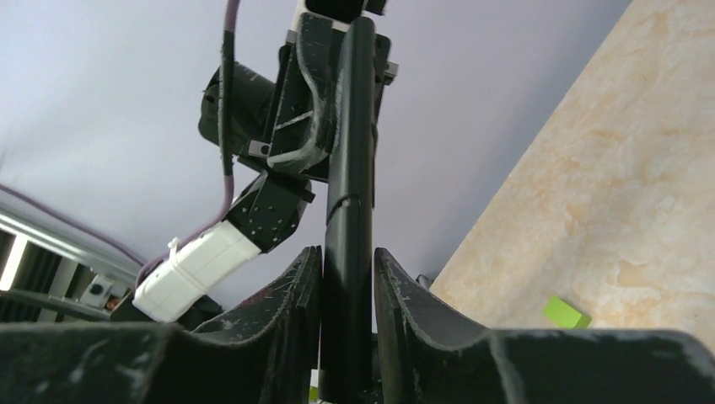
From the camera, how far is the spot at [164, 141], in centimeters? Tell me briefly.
The spot at [164, 141] appears at a camera distance of 68.3 cm.
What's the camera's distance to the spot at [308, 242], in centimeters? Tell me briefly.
Measured from the camera, the spot at [308, 242] is 75.2 cm away.
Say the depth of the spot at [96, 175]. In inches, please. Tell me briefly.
The spot at [96, 175] lies at roughly 27.6 in from the camera.
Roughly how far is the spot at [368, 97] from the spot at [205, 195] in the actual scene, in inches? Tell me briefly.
The distance from the spot at [368, 97] to the spot at [205, 195] is 25.6 in.
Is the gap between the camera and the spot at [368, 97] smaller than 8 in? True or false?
true
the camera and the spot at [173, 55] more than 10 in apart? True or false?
true
